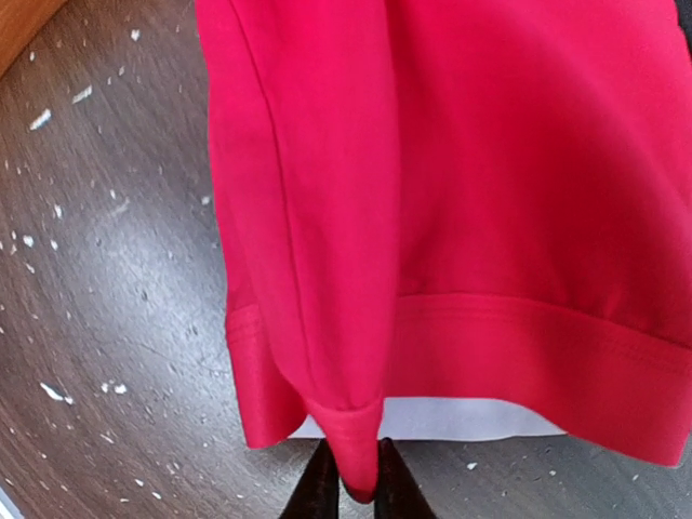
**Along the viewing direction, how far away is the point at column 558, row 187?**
10.4 cm

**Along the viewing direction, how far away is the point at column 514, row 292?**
10.6 cm

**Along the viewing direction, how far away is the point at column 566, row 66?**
9.8 cm

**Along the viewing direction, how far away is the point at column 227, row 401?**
10.5 cm

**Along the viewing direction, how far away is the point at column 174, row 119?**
10.3 cm

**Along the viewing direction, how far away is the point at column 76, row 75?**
10.1 cm

